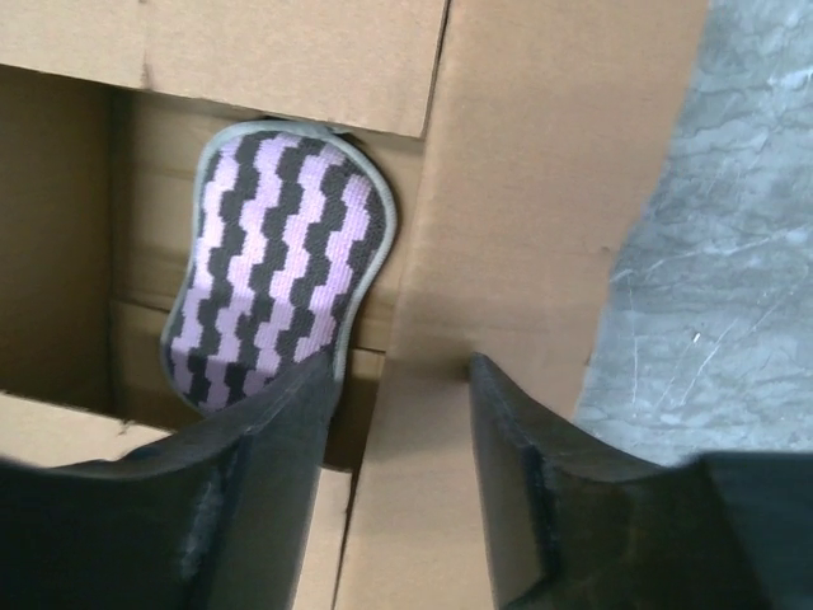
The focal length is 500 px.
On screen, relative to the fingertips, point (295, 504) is lower.
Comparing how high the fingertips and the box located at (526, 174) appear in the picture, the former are lower.
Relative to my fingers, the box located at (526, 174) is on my right.
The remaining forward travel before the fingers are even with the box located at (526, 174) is 3.5 cm.
